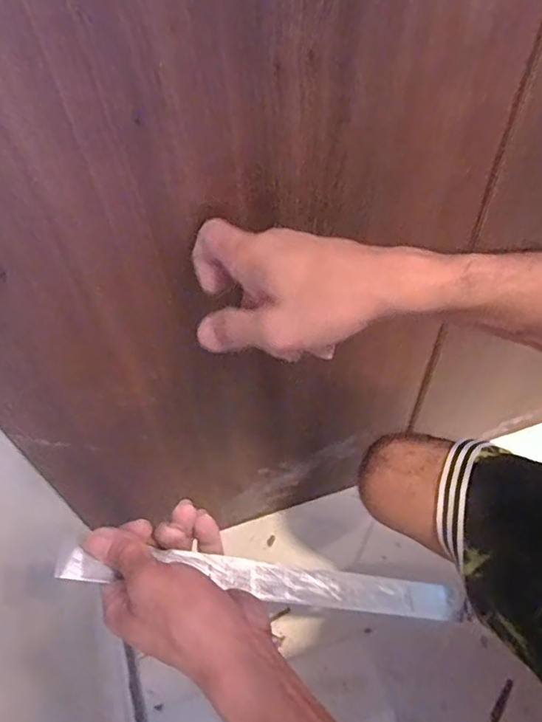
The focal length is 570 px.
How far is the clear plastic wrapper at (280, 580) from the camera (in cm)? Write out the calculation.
Edges: (61, 558), (455, 603)
Physical size ~ 30.1 cm
Size in pixels = sqrt((455 - 61)**2 + (603 - 558)**2) = 397 px
Distance from the camera = focal length * physical size / size in pixels = 570 * 30.1 / 397 = 43.2 cm
